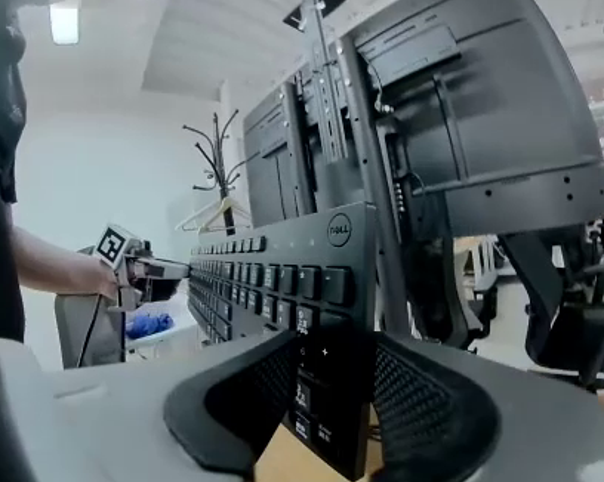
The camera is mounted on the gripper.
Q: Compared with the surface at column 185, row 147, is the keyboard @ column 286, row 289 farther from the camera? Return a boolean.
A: false
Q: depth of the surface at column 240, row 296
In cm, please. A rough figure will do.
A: Somewhere near 17 cm.
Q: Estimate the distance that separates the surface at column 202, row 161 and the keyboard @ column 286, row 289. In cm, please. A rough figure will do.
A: Approximately 246 cm.
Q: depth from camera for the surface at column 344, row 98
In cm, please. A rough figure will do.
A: Approximately 47 cm.
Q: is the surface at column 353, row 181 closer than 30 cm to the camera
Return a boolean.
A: false
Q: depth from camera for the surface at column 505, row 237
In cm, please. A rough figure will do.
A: That's 64 cm.
